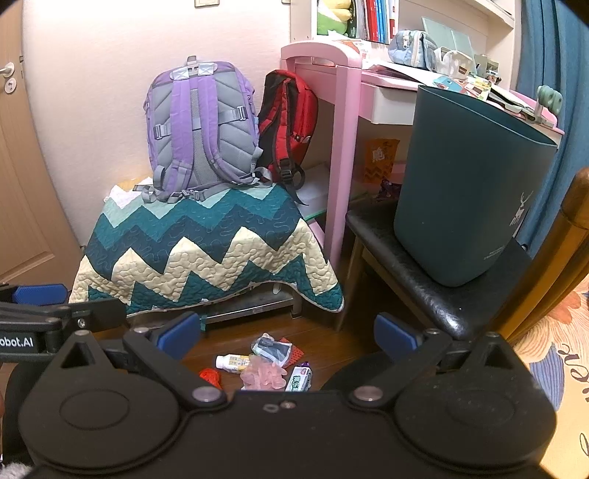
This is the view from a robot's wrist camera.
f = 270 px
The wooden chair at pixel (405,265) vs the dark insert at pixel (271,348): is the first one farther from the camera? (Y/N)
N
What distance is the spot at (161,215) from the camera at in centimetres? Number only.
68.1
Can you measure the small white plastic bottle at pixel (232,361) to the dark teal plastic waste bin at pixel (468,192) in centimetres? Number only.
68.6
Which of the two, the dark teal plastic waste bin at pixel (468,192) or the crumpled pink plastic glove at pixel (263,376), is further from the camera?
crumpled pink plastic glove
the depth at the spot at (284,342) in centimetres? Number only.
77.3
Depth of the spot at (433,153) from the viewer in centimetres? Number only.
33.6
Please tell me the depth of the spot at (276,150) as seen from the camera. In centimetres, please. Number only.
71.8
